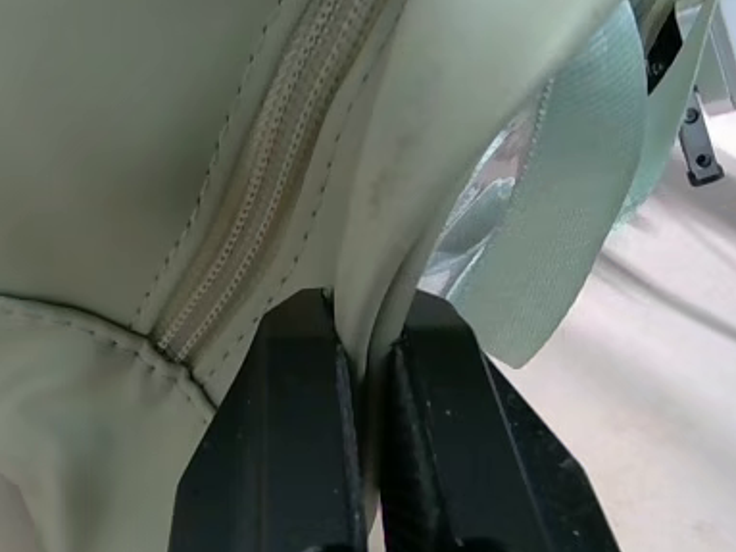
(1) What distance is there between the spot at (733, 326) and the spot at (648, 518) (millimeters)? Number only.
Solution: 115
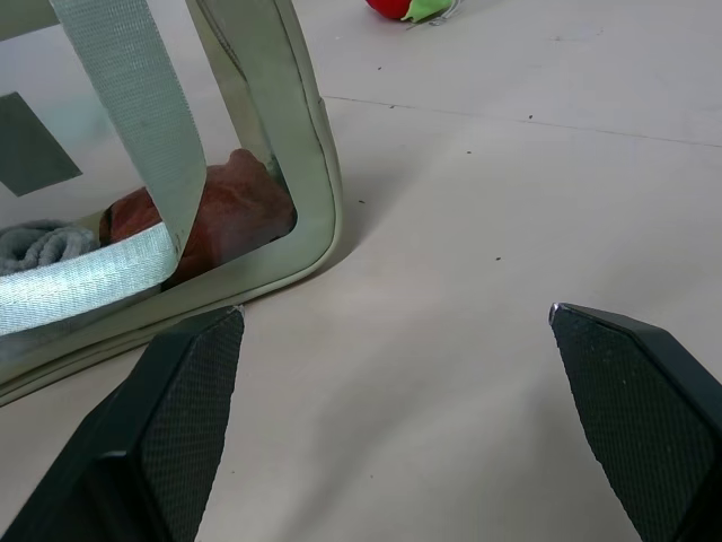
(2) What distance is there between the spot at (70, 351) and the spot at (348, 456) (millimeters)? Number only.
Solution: 134
